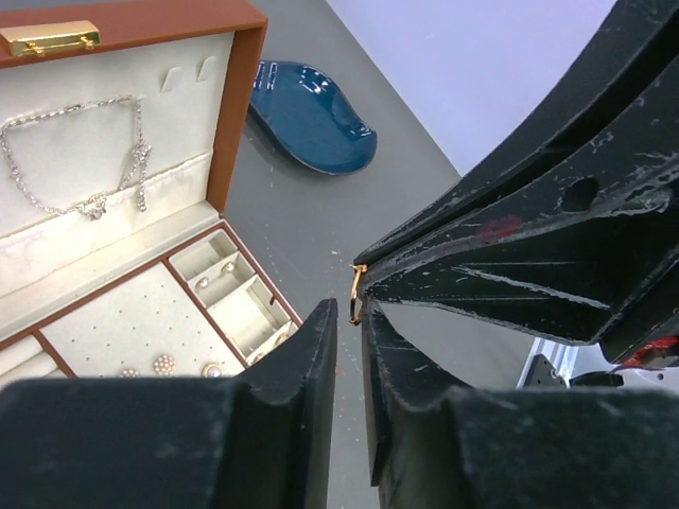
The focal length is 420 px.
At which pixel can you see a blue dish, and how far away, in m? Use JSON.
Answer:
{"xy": [313, 118], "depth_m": 0.533}

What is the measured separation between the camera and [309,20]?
0.631m

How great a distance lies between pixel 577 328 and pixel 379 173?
1.555 feet

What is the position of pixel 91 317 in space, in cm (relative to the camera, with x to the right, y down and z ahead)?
(-16.7, 4.1, 27.1)

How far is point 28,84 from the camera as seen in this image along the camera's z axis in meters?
0.172

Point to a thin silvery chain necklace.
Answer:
(75, 159)

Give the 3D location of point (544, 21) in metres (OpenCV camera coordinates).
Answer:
(0.285, -0.333, 0.585)

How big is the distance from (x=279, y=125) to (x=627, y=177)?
452mm

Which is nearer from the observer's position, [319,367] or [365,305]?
[319,367]

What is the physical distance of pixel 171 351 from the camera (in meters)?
0.290

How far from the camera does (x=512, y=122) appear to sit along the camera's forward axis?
679 mm

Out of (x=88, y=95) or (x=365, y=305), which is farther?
(x=88, y=95)

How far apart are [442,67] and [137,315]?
62.5cm

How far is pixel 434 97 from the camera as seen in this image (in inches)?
28.61

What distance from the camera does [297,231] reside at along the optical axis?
469 millimetres

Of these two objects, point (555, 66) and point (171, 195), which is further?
point (555, 66)

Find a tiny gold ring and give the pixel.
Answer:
(359, 294)

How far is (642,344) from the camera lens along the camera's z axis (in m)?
0.117

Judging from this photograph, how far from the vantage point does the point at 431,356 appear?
20.24 inches

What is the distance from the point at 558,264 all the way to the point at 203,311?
0.258 m
